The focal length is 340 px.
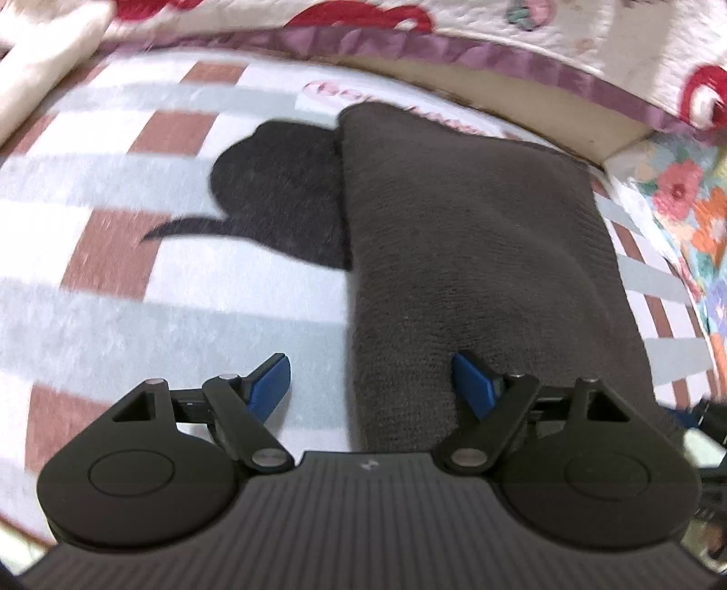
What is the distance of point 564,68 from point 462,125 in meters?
0.209

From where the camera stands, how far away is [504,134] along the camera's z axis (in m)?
0.441

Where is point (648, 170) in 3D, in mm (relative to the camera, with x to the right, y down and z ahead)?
(595, -235, 503)

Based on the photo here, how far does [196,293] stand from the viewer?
0.185m

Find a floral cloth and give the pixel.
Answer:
(686, 204)

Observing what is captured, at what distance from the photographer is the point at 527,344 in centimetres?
15.5

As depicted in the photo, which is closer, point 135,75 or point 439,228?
point 439,228

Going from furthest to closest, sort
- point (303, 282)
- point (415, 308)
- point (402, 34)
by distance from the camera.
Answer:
1. point (402, 34)
2. point (303, 282)
3. point (415, 308)

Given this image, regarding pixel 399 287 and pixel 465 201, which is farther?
pixel 465 201

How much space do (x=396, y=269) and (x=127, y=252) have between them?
0.562 ft

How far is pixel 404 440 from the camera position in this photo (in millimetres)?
120

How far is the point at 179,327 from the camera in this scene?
171 mm

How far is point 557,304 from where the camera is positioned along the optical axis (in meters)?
0.176

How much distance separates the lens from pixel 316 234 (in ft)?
0.770

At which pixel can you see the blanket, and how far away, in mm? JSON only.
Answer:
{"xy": [282, 191], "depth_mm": 247}

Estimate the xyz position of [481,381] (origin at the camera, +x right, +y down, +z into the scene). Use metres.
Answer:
(0.038, 0.033, 0.104)

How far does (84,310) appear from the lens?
0.153 metres

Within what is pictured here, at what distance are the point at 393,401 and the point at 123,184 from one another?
0.806 feet

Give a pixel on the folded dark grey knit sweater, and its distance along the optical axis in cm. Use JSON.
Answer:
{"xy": [477, 236], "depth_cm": 18.0}

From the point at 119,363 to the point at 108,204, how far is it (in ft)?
0.404
